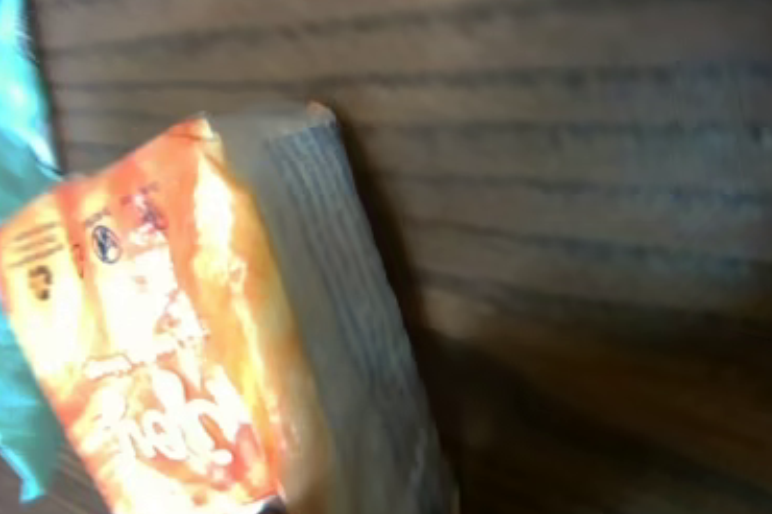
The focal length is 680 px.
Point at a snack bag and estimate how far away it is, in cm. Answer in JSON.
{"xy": [186, 270], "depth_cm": 7.6}
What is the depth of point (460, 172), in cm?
8.5
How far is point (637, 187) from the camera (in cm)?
7.5
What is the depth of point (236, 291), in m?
0.073
